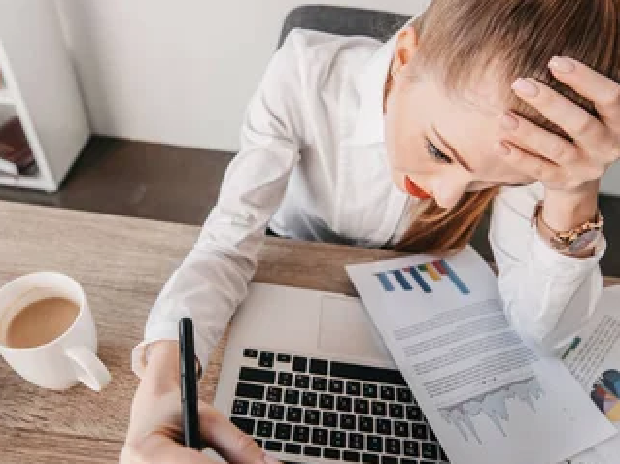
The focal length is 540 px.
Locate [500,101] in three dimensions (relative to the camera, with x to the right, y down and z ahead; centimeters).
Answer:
(22, -15, 60)

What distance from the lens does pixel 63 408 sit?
634 millimetres

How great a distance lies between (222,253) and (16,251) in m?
0.30

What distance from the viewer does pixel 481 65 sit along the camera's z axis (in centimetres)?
61

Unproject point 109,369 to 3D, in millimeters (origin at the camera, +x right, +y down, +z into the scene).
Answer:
(-244, 169, 669)

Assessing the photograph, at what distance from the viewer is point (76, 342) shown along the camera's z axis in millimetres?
617

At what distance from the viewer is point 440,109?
0.66 metres

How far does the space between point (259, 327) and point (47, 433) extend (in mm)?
268

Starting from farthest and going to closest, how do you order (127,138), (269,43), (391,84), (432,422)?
(127,138), (269,43), (391,84), (432,422)

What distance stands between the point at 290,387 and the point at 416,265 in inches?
10.8

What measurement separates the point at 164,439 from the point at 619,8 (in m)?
0.65

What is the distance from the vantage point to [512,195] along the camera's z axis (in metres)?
0.93

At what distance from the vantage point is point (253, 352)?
68 centimetres

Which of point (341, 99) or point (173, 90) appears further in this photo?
point (173, 90)

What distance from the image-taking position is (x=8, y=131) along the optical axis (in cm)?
208

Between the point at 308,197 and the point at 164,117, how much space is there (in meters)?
1.28

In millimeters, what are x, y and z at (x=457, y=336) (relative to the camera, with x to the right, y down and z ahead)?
(201, 142, 726)

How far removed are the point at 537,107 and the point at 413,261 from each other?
31 cm

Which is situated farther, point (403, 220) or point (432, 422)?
point (403, 220)

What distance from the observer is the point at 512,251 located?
2.92 ft

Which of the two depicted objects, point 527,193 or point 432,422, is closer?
point 432,422

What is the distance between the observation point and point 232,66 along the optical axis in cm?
195

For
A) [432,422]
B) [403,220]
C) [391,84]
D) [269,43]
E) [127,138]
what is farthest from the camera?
[127,138]
